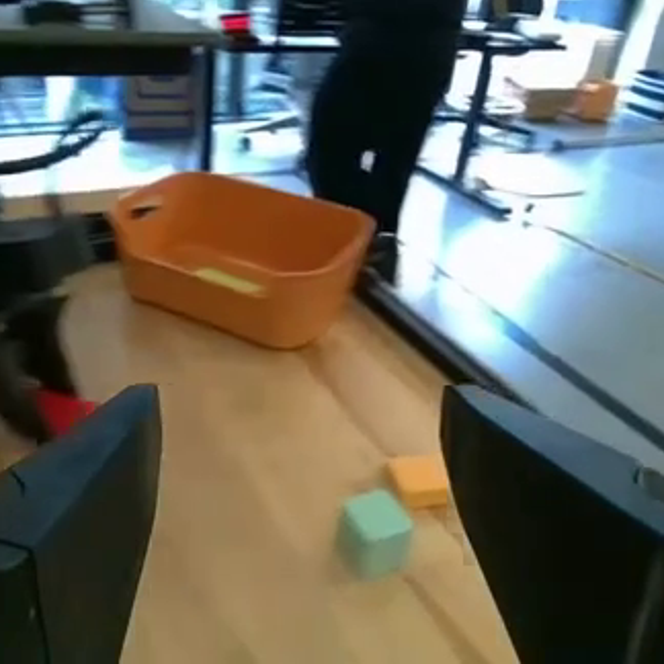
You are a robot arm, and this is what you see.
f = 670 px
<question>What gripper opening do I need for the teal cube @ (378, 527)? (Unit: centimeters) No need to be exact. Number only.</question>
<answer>4</answer>
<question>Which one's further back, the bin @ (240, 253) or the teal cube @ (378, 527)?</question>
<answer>bin</answer>
